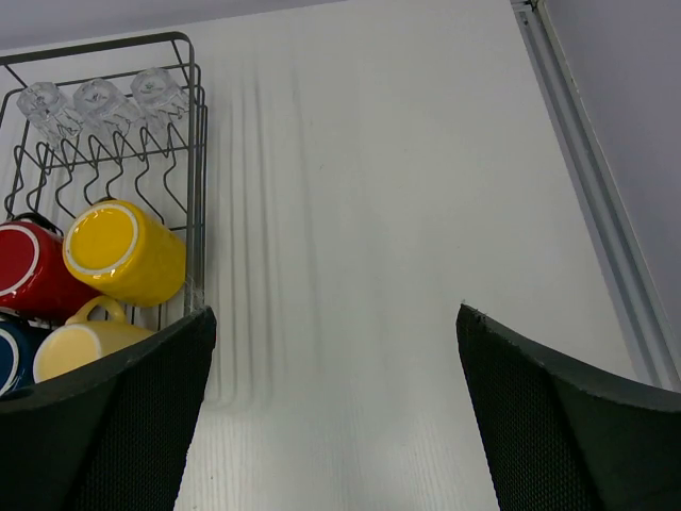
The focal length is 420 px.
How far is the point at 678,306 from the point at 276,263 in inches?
16.64

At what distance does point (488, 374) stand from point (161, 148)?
0.51 m

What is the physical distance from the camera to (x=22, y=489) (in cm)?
6.2

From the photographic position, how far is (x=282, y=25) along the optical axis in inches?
23.36

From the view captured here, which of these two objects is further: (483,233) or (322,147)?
(322,147)

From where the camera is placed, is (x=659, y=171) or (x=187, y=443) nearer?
(x=187, y=443)

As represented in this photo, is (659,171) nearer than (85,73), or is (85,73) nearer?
(659,171)

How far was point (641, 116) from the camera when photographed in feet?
1.46

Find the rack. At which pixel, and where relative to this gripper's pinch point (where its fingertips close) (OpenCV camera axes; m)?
[198, 160], offset (-0.167, -0.137, 0.353)

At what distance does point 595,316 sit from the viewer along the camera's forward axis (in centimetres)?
42.1

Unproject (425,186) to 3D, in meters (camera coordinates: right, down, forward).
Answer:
(0.101, -0.081, 0.485)

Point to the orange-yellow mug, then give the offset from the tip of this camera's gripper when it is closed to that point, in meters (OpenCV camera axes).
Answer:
[122, 253], offset (-0.188, -0.023, 0.215)

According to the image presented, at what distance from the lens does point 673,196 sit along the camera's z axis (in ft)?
1.36

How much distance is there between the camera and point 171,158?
0.52 metres

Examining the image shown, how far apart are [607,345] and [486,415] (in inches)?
14.64

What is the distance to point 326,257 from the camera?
0.47 metres

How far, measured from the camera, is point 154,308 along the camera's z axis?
17.84 inches

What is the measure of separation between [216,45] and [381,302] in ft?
1.44

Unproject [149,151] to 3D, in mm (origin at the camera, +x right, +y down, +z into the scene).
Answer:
(-235, -130, 515)
